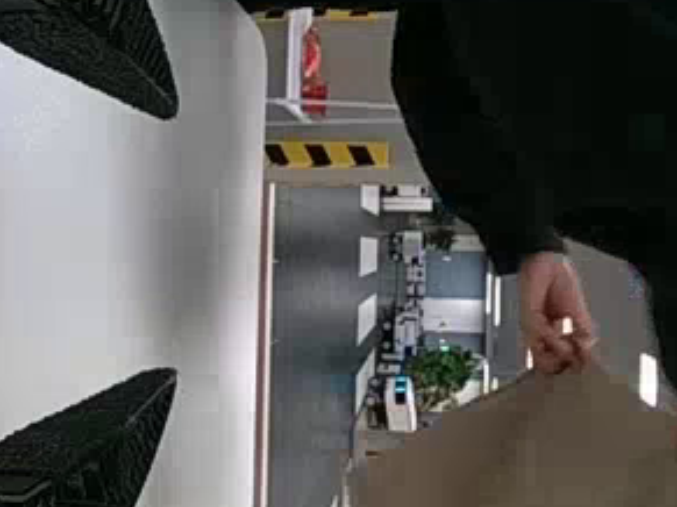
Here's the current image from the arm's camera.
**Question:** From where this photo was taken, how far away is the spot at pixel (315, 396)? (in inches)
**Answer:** 180.3 in from the camera.

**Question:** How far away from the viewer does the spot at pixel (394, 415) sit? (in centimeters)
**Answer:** Its depth is about 721.9 cm.

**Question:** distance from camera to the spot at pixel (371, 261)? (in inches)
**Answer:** About 310.9 in.

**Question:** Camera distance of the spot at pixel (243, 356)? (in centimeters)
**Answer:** Approximately 56.6 cm.

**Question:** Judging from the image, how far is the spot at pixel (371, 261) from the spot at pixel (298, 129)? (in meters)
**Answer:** 5.813 m

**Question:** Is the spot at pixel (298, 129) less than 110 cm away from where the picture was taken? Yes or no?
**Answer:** no

